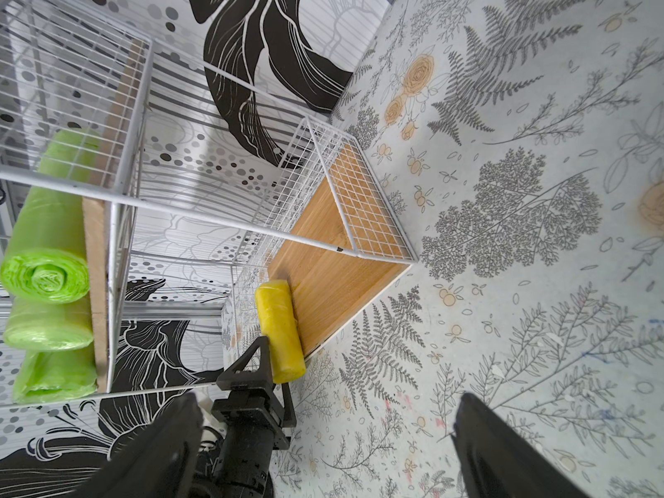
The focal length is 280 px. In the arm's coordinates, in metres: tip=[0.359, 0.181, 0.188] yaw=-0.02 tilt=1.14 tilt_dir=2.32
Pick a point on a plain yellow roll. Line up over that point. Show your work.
Plain yellow roll: at (272, 294)
Where the gripper would land: (541, 370)
Error right in the picture: about -0.318 m
Error up in the picture: about 0.068 m
Picture right, in the arm's axes = (cos(yaw), sin(yaw)) = (cos(-0.02), sin(-0.02)) = (1.000, -0.020)
Picture up, in the arm's axes = (-sin(yaw), cos(yaw)) = (0.020, 1.000)
Move = error right * picture right + error up * picture up = -0.318 * (1.000, -0.020) + 0.068 * (0.020, 1.000) = (-0.317, 0.074) m
New position = tip + move = (0.359, 0.181) + (-0.317, 0.074) = (0.042, 0.255) m
Length of the move = sqrt((-0.317)^2 + 0.074^2) = 0.326 m
Lined up already (within 0.02 m)? 0.326 >= 0.02, so no
